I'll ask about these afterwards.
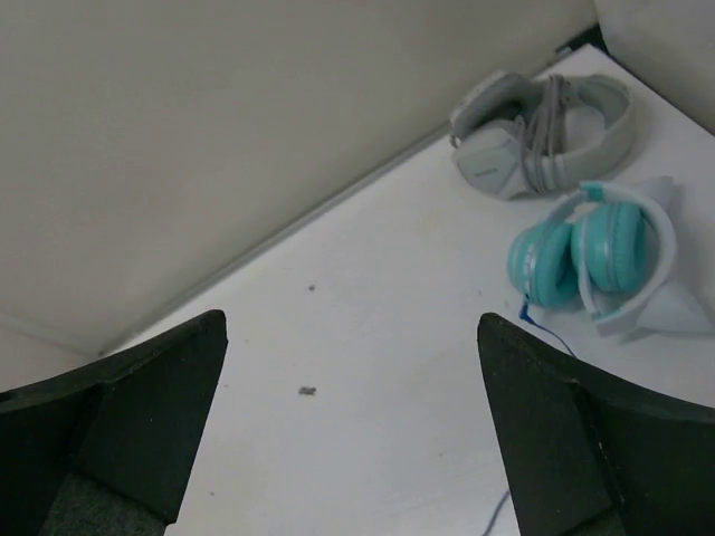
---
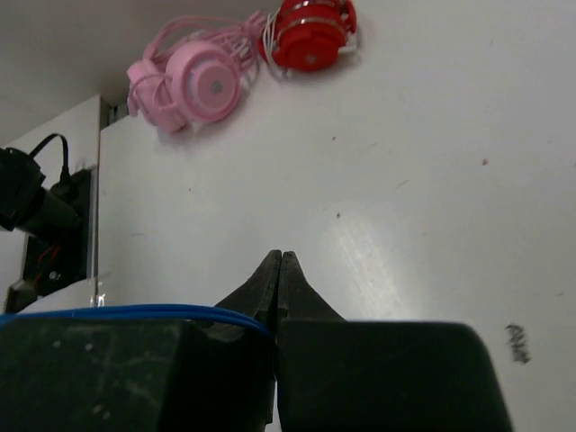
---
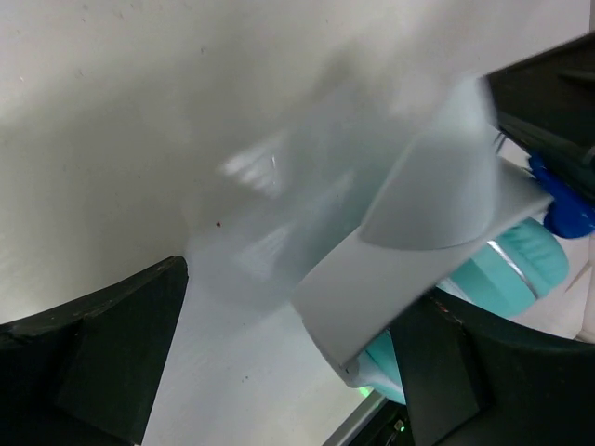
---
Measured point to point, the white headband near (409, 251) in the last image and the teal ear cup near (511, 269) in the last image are 0.044 m apart.
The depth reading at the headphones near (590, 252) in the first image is 0.390 m.
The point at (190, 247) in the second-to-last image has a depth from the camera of 0.418 m.
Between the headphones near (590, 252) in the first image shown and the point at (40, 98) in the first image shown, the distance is 0.712 m.
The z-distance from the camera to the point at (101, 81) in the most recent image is 0.114 m.
